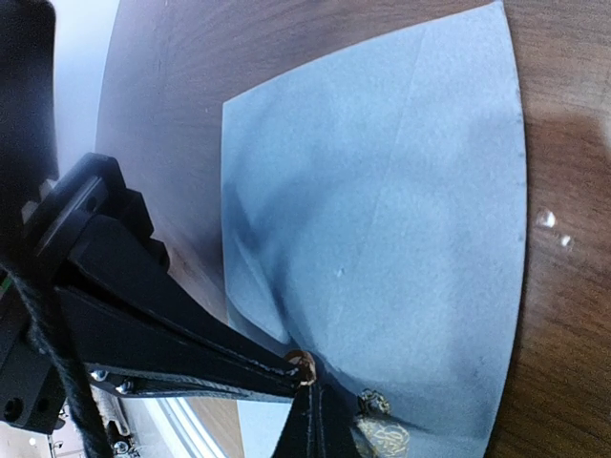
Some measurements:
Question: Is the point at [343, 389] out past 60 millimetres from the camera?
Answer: yes

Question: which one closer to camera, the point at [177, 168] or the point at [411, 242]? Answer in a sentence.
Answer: Measured from the camera, the closer of the point at [177, 168] and the point at [411, 242] is the point at [411, 242].

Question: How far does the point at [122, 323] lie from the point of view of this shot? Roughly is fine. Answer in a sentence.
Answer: From the look of it, the point at [122, 323] is 74 millimetres from the camera.

